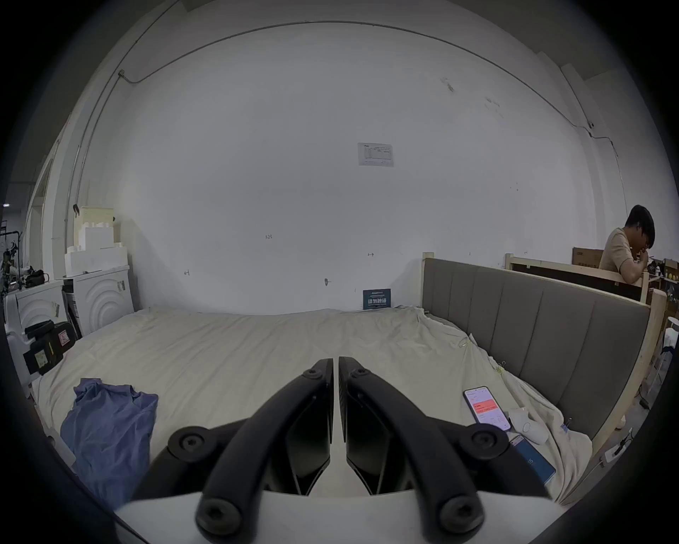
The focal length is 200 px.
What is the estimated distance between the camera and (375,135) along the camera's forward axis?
1089 mm

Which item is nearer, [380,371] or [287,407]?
[287,407]

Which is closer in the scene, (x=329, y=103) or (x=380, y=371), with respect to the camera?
(x=380, y=371)

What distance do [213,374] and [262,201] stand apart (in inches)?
37.96

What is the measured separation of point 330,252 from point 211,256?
2.529 ft

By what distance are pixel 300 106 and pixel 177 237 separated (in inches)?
48.13

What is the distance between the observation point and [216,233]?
1110 mm

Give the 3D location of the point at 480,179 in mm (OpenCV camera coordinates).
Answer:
(1056, -696, 1163)

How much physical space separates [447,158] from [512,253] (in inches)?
36.65

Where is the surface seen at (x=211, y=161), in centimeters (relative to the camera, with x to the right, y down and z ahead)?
(-85.9, -74.2, 103.3)

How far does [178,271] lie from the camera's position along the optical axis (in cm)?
112.0

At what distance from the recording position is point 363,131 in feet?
3.550

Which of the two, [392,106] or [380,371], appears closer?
[380,371]

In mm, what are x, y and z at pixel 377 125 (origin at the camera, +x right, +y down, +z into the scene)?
(248, -963, 1080)

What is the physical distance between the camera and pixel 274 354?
674mm

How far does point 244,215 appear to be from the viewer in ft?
3.641

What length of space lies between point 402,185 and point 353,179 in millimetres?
315

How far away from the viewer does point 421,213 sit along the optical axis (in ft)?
3.861

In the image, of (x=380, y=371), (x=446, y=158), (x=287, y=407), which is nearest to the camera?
(x=287, y=407)

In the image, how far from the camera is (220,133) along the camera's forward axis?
100.5 centimetres

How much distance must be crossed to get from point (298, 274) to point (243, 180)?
27.09 inches

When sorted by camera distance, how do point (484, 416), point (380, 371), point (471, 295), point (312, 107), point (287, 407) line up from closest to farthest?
point (287, 407), point (484, 416), point (380, 371), point (471, 295), point (312, 107)

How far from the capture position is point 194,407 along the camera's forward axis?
356 mm
